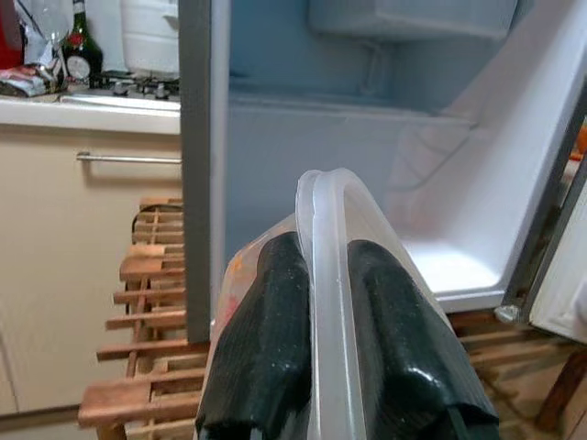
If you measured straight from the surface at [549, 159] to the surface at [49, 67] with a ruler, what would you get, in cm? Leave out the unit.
92.7

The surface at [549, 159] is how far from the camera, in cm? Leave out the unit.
41.0

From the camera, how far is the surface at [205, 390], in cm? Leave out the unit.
6.2

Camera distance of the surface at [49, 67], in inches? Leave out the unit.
30.9

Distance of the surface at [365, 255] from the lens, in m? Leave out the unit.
0.083

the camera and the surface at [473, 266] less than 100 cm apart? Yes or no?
Yes

